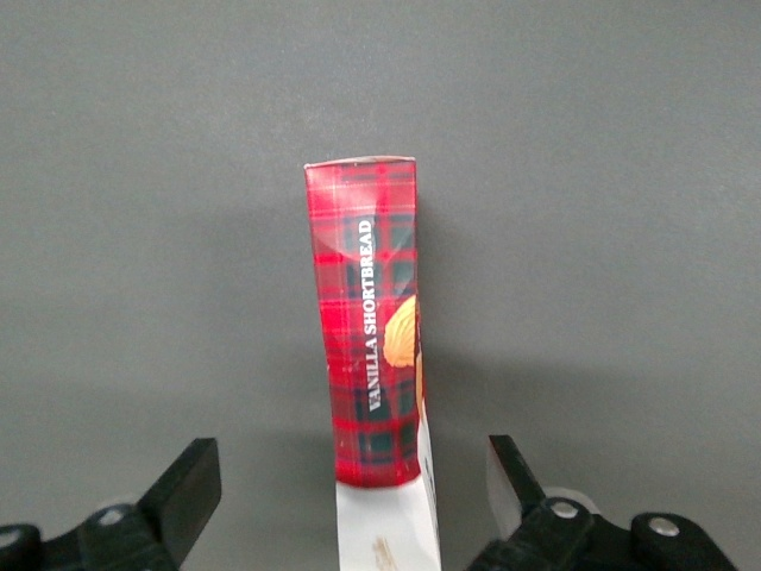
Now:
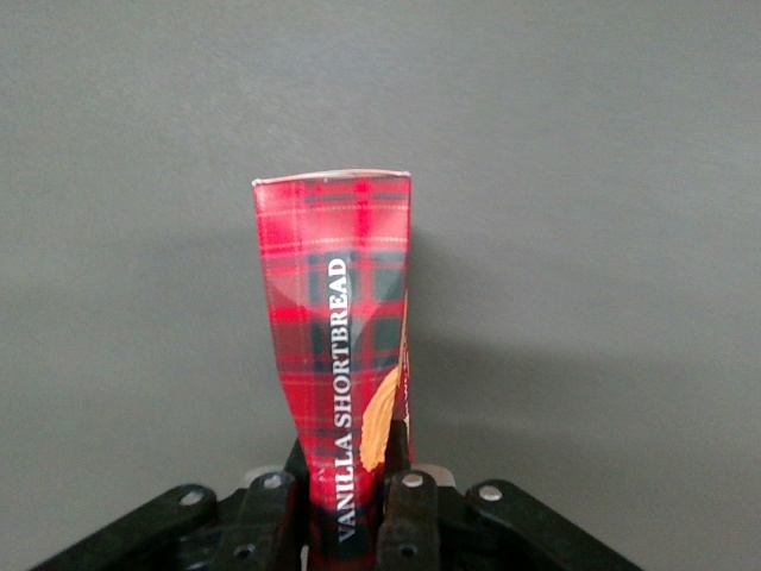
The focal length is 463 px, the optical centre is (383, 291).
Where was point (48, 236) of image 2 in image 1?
[129, 248]
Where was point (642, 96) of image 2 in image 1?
[657, 126]
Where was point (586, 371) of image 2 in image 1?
[607, 370]
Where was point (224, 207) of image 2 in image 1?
[285, 223]
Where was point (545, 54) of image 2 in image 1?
[571, 88]
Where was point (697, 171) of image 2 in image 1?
[707, 192]
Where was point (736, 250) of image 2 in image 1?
[742, 262]
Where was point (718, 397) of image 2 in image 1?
[727, 395]
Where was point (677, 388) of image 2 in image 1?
[689, 386]
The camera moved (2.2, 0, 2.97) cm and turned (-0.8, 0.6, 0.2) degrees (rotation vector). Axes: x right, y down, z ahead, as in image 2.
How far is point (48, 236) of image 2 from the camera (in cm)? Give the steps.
In image 1: (129, 248)
Lens distortion: small
Without the rotation = (129, 248) rotated by (0.8, -0.6, -0.2) degrees = (122, 242)
Parallax in x = 122 - 48 = 74 px
Pixels from centre = 122 - 383 = -261 px
Depth = (focal length · move right - pixels from centre · move ahead) / parallax = (463 · 2.2 - (-261) · 2.97) / 74 = (1018.6 - (-775.17)) / 74 = 1793.77 / 74 = 24.2 cm
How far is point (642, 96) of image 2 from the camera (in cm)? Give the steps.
In image 1: (657, 126)
Lens distortion: small
Without the rotation = (657, 126) rotated by (0.8, -0.6, -0.2) degrees = (651, 119)
Parallax in y = 119 - 96 = 23 px
Pixels from centre = 119 - 291 = -172 px
Depth = (focal length · move down - pixels from centre · move ahead) / parallax = (463 · 0 - (-172) · 2.97) / 23 = (0 - (-510.84)) / 23 = 510.84 / 23 = 22.2 cm
